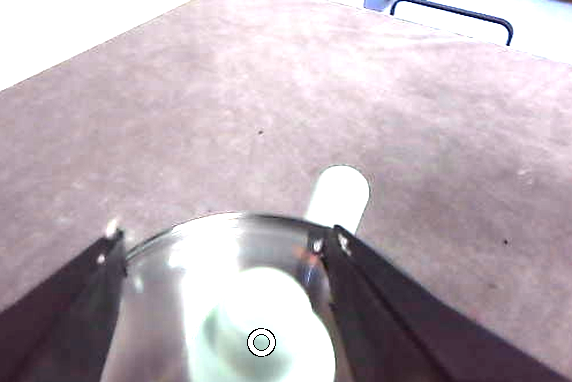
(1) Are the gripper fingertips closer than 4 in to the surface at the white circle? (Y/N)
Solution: Y
